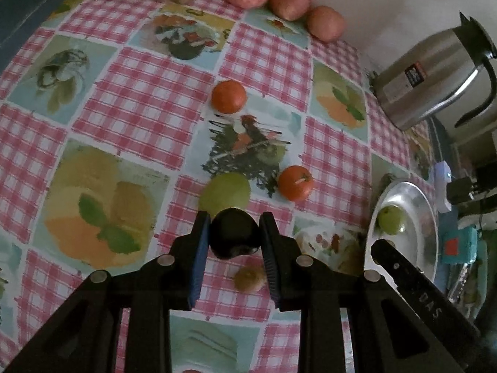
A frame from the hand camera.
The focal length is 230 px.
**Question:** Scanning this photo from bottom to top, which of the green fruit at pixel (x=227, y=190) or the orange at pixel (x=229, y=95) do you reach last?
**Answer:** the orange

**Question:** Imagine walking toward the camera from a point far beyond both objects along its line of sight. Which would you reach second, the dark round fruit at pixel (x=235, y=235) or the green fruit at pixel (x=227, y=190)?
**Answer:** the dark round fruit

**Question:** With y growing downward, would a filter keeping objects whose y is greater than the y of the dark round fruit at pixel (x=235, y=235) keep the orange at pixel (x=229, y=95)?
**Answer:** no

